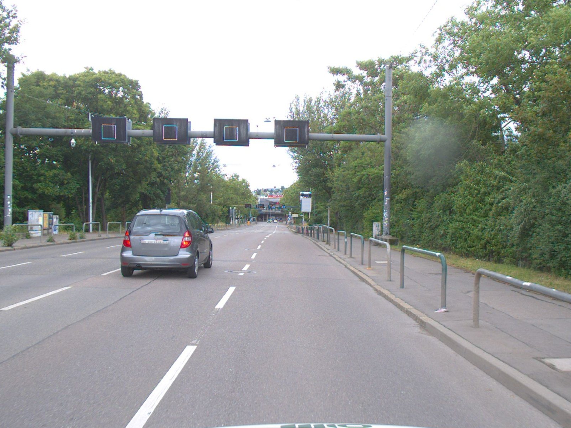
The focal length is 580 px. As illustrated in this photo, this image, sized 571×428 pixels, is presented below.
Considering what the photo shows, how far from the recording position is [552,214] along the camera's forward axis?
13575 mm

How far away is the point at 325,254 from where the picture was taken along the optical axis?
24.3 meters

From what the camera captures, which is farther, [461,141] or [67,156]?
[67,156]

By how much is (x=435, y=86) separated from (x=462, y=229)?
7122 mm

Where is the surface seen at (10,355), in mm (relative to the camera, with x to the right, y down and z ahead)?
(-2942, 1442, 6238)

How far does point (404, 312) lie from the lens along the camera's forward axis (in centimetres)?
958

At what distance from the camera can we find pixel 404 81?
82.5 ft

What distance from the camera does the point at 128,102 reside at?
43857 millimetres

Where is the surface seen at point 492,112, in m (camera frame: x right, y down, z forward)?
(7.12, -3.34, 19.68)

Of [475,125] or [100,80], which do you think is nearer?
[475,125]

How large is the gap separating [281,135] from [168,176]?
106 feet

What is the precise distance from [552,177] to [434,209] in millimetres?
11702

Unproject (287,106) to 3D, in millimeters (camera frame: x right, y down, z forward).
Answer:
(274, -13514, 75813)

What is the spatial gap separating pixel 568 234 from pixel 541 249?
1206mm

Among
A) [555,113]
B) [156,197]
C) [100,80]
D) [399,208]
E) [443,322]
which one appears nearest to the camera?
[443,322]

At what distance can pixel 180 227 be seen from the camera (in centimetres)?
1261

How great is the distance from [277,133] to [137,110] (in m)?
18.1

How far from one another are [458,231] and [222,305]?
13.4 metres

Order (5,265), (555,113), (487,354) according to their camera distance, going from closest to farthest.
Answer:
(487,354) → (555,113) → (5,265)

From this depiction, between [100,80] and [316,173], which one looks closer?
[100,80]

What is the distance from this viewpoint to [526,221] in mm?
15003

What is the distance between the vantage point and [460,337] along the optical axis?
7.12 metres

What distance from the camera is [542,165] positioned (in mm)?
15133
